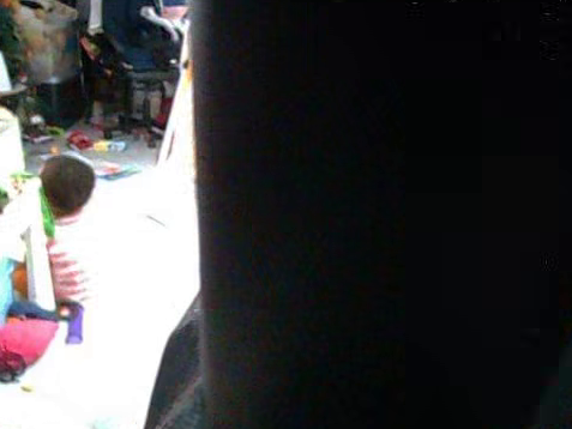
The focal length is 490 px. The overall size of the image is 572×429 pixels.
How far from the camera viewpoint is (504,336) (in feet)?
0.201

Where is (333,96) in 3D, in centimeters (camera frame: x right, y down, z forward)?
(0.5, -1.2, 5.1)

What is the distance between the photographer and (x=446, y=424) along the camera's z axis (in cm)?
6.5

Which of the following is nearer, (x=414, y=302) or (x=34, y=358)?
(x=414, y=302)

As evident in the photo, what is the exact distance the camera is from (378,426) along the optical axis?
0.210 feet

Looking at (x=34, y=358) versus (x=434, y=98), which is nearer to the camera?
(x=434, y=98)

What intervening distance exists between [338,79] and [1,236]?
1.193m

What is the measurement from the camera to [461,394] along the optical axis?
0.064 metres

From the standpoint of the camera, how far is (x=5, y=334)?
1177mm

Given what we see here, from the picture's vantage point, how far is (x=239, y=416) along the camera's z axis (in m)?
0.066

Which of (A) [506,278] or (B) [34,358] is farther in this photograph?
(B) [34,358]

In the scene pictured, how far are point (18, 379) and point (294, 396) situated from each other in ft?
4.345

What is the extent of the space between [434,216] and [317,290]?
0.051 feet

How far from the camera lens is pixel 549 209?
0.056m

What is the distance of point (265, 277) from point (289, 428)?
0.070 feet

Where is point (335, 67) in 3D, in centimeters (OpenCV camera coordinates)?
(0.5, -1.5, 5.0)

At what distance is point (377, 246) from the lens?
2.20 inches

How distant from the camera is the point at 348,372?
6.1 centimetres

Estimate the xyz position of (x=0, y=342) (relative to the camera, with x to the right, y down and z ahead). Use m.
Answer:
(-0.700, 0.313, 1.156)

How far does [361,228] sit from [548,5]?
2.8cm
